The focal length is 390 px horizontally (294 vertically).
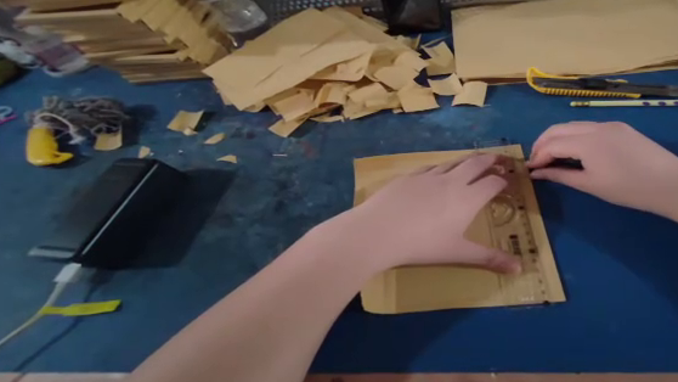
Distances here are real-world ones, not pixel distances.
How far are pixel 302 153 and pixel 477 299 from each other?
0.27m

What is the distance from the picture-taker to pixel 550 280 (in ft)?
0.90

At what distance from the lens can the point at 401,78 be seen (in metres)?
0.44

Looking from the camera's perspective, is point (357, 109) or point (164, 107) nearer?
point (357, 109)

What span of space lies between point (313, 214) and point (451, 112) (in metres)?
0.20

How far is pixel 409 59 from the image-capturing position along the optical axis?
1.486ft

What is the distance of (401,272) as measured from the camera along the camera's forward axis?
328 millimetres

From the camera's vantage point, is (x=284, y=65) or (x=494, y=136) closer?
(x=494, y=136)

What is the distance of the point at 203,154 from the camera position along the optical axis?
1.654 feet

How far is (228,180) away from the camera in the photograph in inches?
18.33

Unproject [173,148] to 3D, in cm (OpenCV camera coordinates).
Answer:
(-19.0, -7.0, 52.9)

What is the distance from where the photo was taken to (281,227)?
400 millimetres

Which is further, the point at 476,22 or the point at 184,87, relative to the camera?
the point at 184,87

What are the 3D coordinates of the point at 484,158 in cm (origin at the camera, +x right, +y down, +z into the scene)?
(12.6, -3.7, 32.2)

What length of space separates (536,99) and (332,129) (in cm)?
23.5

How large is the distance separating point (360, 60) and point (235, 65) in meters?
0.16

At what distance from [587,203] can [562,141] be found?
7.1 centimetres

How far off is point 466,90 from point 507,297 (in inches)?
11.31

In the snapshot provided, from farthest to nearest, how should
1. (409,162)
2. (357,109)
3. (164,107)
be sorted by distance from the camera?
(164,107) > (357,109) > (409,162)

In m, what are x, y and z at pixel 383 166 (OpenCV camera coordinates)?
(0.042, -0.031, 0.375)

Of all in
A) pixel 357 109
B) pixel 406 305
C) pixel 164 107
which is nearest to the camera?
pixel 406 305

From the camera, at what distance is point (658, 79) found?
32.4 cm

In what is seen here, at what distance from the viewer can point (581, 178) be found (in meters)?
0.27
